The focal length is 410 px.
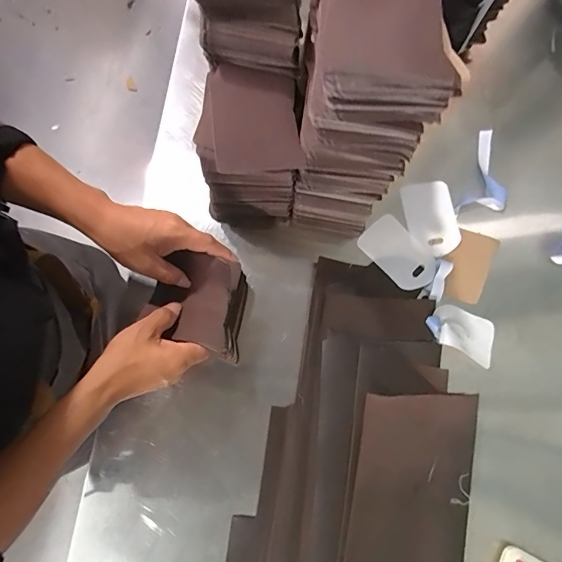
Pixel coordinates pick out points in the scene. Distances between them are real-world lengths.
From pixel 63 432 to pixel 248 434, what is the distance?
0.772 ft

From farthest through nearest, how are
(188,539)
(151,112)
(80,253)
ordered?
(151,112) > (80,253) > (188,539)

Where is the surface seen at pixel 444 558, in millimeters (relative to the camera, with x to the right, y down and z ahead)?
(199, 338, 498)

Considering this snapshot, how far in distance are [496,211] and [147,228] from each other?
0.53m

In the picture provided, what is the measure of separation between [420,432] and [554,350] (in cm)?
31.0

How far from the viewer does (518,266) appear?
0.71 metres

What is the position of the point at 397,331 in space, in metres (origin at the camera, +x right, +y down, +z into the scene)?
(0.160, 0.070, 0.563)

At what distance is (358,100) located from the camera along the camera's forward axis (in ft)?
1.07

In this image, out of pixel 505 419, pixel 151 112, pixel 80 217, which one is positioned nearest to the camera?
pixel 80 217

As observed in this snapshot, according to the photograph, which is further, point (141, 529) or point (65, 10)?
point (65, 10)

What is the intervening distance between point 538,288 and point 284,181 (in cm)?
50.2

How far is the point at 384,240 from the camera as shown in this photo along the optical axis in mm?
601

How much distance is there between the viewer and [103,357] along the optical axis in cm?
38.1

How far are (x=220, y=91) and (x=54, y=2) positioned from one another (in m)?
1.72

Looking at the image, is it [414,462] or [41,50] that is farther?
[41,50]

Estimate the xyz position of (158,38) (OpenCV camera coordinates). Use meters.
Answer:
(-0.469, -0.928, 1.565)

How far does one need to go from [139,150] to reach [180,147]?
973mm

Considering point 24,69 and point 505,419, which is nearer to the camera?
point 505,419

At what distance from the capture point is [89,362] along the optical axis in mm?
540

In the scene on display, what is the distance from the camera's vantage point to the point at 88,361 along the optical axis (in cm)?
53.7

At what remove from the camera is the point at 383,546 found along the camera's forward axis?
0.49 meters

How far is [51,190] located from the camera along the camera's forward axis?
0.39 m

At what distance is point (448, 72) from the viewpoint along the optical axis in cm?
31.1
